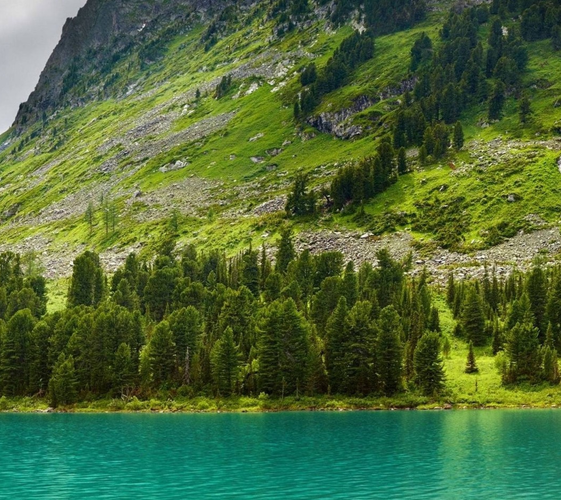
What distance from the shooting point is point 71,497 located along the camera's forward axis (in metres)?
46.0

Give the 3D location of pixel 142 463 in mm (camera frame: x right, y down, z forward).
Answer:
(-12983, 20011, 60780)

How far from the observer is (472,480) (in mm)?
50963

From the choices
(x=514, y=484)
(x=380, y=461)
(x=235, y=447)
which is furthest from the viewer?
(x=235, y=447)

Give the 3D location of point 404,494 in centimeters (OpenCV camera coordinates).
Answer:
(843, 1682, 4604)

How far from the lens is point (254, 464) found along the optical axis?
5879 cm

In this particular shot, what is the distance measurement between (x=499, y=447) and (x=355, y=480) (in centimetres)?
2263

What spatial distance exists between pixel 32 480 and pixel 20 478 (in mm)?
1635

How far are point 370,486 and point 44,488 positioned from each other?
2450cm

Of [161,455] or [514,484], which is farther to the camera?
[161,455]

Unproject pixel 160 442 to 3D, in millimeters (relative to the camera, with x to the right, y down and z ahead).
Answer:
(-14024, 22533, 75871)

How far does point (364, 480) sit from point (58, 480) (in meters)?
24.5

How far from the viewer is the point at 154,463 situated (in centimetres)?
6095

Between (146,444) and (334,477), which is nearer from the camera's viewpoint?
(334,477)

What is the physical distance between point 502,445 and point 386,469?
62.2ft

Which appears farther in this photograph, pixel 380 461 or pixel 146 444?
pixel 146 444

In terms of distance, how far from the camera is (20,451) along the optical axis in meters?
69.1

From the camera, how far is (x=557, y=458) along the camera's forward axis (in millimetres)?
59877

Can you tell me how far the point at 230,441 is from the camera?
2975 inches

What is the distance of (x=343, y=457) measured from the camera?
6266 cm

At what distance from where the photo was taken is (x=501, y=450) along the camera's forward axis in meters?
65.5

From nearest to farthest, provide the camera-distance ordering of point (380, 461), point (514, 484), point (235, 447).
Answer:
point (514, 484)
point (380, 461)
point (235, 447)

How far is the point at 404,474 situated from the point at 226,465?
51.6 ft
